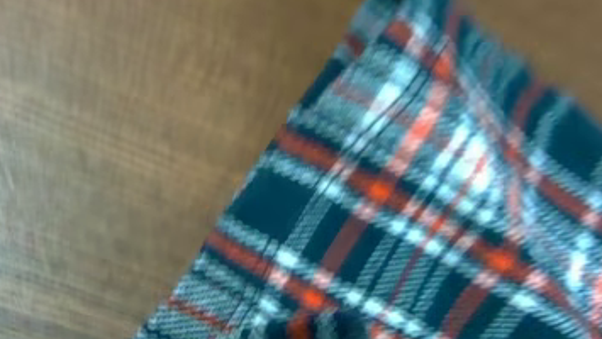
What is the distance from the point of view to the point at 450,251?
0.493ft

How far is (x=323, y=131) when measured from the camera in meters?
0.147

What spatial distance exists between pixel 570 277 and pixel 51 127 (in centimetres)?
15.6

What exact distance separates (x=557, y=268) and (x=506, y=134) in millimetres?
43

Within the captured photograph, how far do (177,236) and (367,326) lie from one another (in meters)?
0.056

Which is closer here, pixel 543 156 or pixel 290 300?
pixel 290 300

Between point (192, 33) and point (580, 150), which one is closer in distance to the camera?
point (192, 33)

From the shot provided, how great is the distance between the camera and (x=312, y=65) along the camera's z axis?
17.1 centimetres

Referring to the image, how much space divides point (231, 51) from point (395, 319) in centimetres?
9.0

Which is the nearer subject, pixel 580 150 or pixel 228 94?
pixel 228 94

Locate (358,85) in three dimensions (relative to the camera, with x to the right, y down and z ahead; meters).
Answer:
(0.015, -0.021, 0.142)

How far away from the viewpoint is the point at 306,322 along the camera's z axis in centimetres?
14.2

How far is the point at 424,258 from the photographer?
0.494 ft

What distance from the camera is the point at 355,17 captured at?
0.589ft

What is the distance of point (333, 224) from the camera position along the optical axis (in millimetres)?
148

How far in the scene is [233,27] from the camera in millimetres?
166

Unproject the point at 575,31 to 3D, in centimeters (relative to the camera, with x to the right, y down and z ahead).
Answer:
(10.4, -5.2, 21.2)

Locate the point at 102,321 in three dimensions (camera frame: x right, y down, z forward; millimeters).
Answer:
(-48, 37, 130)

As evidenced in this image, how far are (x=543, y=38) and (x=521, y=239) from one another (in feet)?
0.303

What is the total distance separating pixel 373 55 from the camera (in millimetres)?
142

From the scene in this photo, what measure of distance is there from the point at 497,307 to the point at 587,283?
4.1cm
